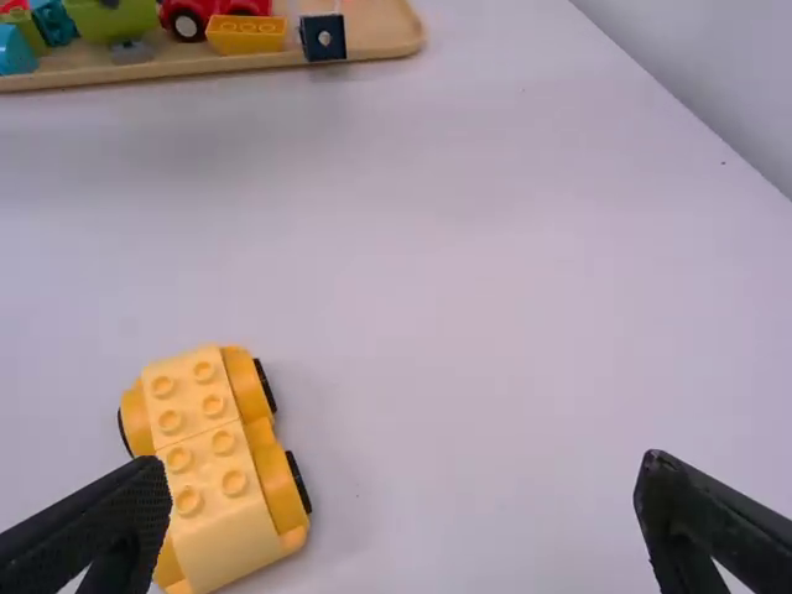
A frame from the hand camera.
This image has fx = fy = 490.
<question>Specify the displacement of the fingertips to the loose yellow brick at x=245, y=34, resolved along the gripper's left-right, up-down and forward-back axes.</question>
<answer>Left 12.7 centimeters, up 9.9 centimeters and forward 38.2 centimeters</answer>
